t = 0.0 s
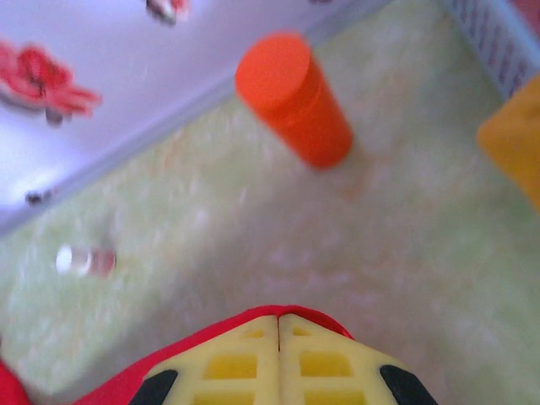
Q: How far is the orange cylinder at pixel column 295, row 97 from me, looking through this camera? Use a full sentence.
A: The orange cylinder at pixel column 295, row 97 is at a depth of 19.1 cm.
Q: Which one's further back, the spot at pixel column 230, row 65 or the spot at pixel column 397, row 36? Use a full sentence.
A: Comparing the spot at pixel column 230, row 65 with the spot at pixel column 397, row 36, the object at greater depth is the spot at pixel column 230, row 65.
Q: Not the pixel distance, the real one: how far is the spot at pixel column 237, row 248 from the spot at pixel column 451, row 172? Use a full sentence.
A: A straight line from the spot at pixel column 237, row 248 to the spot at pixel column 451, row 172 would be 18.6 cm long.
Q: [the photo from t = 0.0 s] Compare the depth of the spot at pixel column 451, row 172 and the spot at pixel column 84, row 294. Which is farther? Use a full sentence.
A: Depth comparison of the spot at pixel column 451, row 172 and the spot at pixel column 84, row 294: the farther is the spot at pixel column 84, row 294.
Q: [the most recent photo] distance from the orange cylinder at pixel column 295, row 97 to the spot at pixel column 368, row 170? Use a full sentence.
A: distance from the orange cylinder at pixel column 295, row 97 to the spot at pixel column 368, row 170 is roughly 10.6 cm
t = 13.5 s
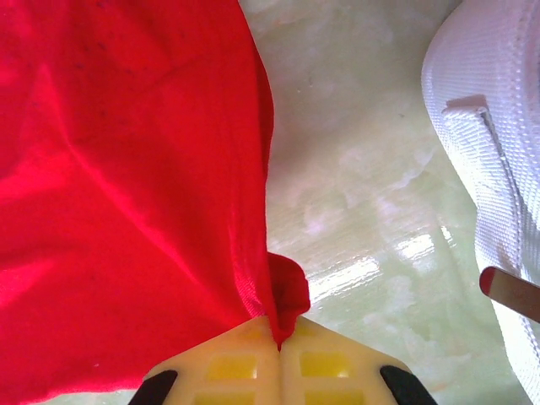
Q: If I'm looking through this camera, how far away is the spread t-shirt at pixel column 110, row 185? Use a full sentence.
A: The estimated depth of the spread t-shirt at pixel column 110, row 185 from the camera is 16.7 cm.
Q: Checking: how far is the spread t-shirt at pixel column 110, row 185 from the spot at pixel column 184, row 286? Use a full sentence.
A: As the crow flies, the spread t-shirt at pixel column 110, row 185 to the spot at pixel column 184, row 286 is 6.6 cm.
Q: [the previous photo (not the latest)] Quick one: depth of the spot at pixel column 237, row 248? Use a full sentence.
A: The distance from the camera to the spot at pixel column 237, row 248 is 30.2 cm.
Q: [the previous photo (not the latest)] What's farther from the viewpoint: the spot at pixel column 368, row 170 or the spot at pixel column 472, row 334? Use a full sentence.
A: Ranking the spot at pixel column 368, row 170 and the spot at pixel column 472, row 334 by depth, the farther comes out as the spot at pixel column 368, row 170.
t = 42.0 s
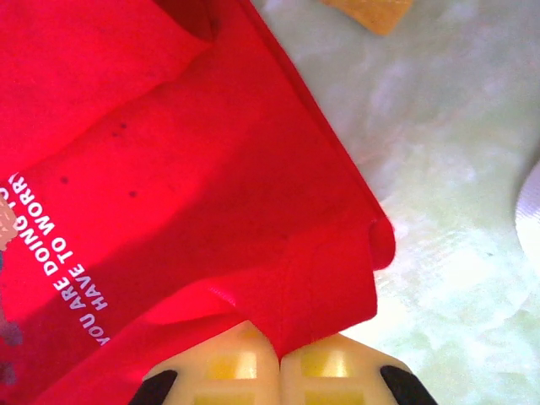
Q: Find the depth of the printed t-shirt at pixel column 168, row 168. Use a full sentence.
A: Relative to the camera, the printed t-shirt at pixel column 168, row 168 sits at a depth of 15.0 cm.
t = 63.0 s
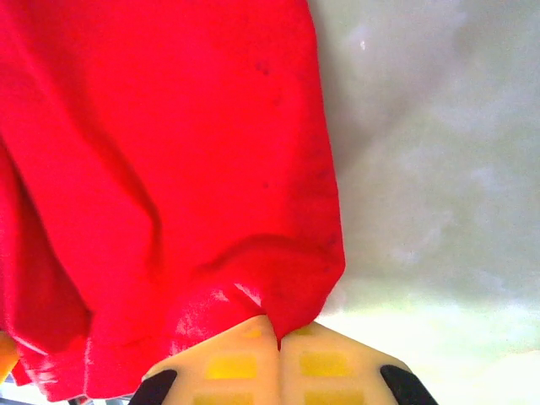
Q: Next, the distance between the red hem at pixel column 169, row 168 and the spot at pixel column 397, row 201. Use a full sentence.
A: From the red hem at pixel column 169, row 168 to the spot at pixel column 397, row 201 it is 7.4 cm.
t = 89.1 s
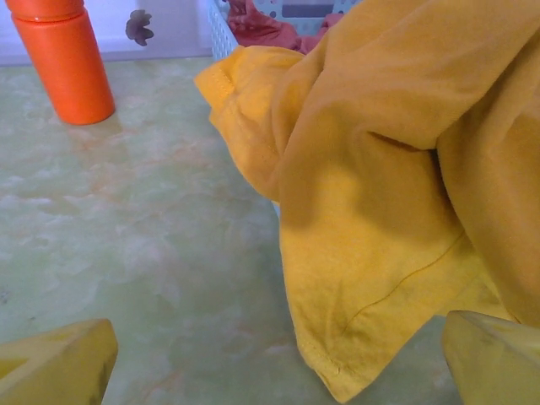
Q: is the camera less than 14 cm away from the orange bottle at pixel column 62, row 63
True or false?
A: False.
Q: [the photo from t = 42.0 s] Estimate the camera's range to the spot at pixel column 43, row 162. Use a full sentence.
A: The distance from the camera to the spot at pixel column 43, row 162 is 15.9 cm.
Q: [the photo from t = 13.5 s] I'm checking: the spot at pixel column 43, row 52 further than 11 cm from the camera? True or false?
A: True.
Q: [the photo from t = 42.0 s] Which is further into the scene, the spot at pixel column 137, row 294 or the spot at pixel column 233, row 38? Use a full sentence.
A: Of the spot at pixel column 137, row 294 and the spot at pixel column 233, row 38, the camera is farther from the spot at pixel column 137, row 294.
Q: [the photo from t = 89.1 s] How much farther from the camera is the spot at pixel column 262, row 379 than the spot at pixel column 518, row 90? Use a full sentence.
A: Depth-wise, the spot at pixel column 262, row 379 exceeds the spot at pixel column 518, row 90 by 8.3 cm.
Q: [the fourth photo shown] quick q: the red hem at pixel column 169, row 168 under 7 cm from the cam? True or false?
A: False.
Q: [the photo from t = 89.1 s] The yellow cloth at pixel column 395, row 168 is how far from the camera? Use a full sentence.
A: Measured from the camera, the yellow cloth at pixel column 395, row 168 is 11.6 cm away.
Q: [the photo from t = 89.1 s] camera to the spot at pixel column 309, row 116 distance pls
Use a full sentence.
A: The distance between the lens and the spot at pixel column 309, row 116 is 12.2 cm.
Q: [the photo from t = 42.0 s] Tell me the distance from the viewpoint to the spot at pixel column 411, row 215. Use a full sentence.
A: The range from the camera to the spot at pixel column 411, row 215 is 13.8 cm.
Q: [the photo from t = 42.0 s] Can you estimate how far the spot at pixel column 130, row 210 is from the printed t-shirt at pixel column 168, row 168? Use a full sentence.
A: Taking depth into account, the printed t-shirt at pixel column 168, row 168 and the spot at pixel column 130, row 210 are 3.0 cm apart.
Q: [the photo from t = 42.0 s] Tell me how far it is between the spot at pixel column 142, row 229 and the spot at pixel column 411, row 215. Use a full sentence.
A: The vector from the spot at pixel column 142, row 229 to the spot at pixel column 411, row 215 has a length of 12.4 cm.
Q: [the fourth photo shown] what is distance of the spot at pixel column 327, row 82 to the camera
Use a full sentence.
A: The spot at pixel column 327, row 82 appears at a camera distance of 9.1 cm.
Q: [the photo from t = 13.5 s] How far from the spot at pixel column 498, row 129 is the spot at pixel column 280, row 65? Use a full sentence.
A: The distance of the spot at pixel column 280, row 65 from the spot at pixel column 498, row 129 is about 9.8 cm.
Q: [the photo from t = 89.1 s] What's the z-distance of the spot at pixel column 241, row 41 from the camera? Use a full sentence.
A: The camera is separated from the spot at pixel column 241, row 41 by 35.4 cm.
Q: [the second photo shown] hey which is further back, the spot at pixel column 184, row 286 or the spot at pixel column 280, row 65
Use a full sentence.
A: Depth comparison of the spot at pixel column 184, row 286 and the spot at pixel column 280, row 65: the farther is the spot at pixel column 184, row 286.
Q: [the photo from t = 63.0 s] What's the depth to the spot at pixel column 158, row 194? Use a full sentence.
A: The spot at pixel column 158, row 194 has a depth from the camera of 11.6 cm.
